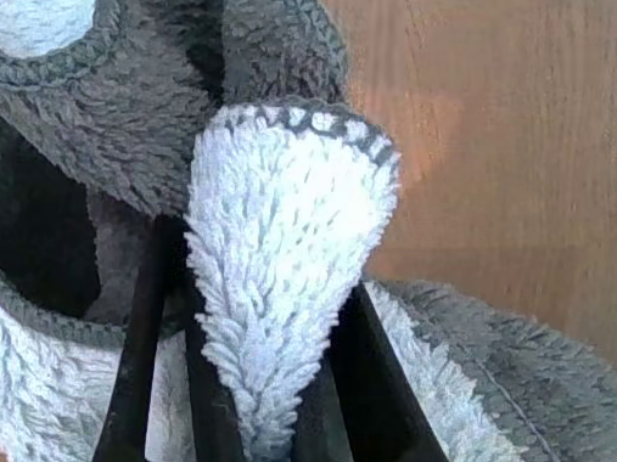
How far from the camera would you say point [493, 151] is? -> ~19.7 in
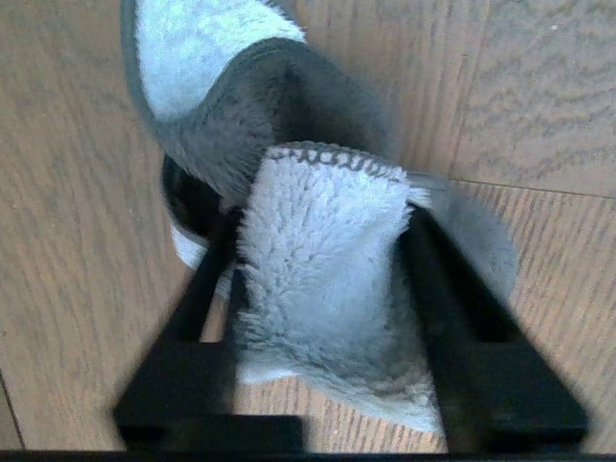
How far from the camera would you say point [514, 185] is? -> ~6.5 in
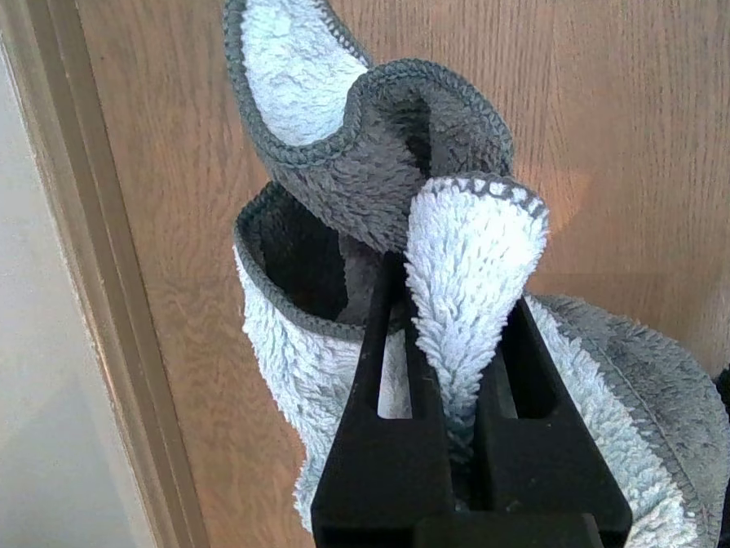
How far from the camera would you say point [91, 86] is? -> ~17.2 in
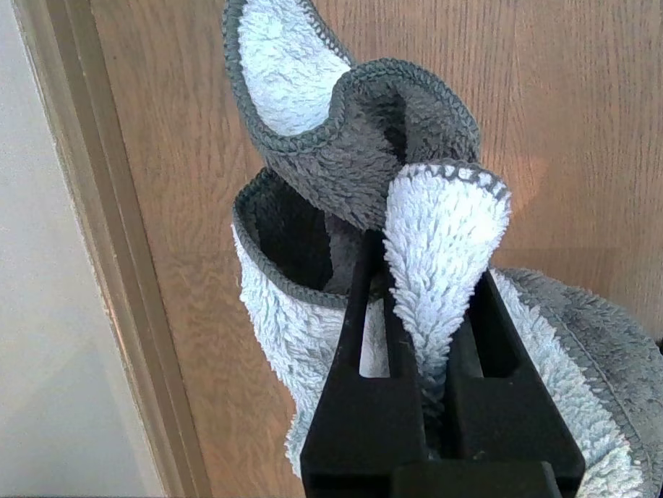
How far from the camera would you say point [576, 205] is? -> ~18.0 in
